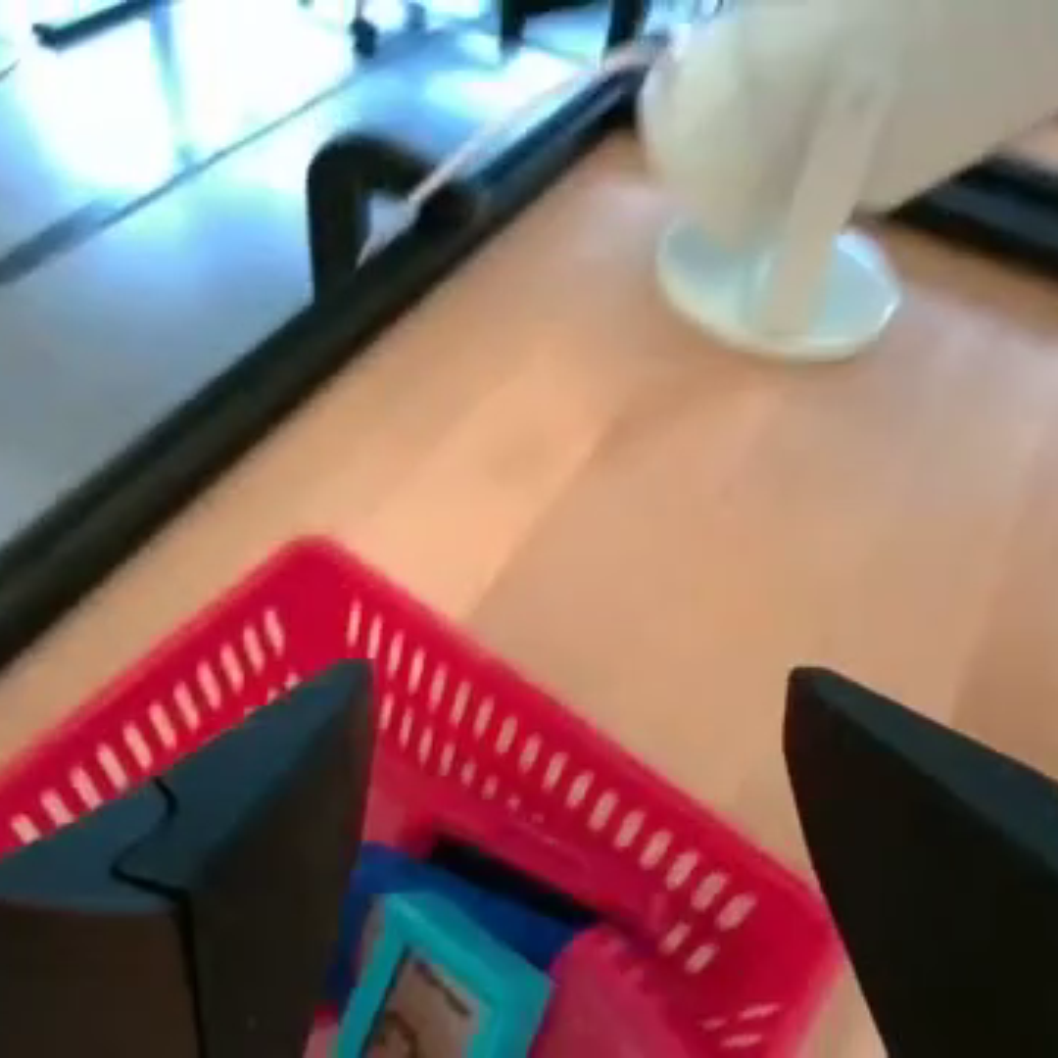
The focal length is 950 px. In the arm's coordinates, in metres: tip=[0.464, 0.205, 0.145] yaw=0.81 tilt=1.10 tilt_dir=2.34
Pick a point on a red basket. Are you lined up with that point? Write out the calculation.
Red basket: pixel (501, 777)
Spot straight below the gripper: (496, 987)
Offset right in the image ≈ 0.003 m
Offset up in the image ≈ 0.056 m
Image right, in the arm's axes = (cos(yaw), sin(yaw)) = (cos(0.81), sin(0.81)) = (0.689, 0.724)
Image up, in the arm's axes = (-sin(yaw), cos(yaw)) = (-0.724, 0.689)
Move = offset right * image right + offset up * image up = 0.003 * (0.689, 0.724) + 0.056 * (-0.724, 0.689) = (-0.038, 0.041) m
Goal = tip + move = (0.464, 0.205) + (-0.038, 0.041) = (0.426, 0.246) m
Length of the move = sqrt((-0.038)^2 + 0.041^2) = 0.056 m
Lined up (within 0.02 m)? 0.056 >= 0.02, so no
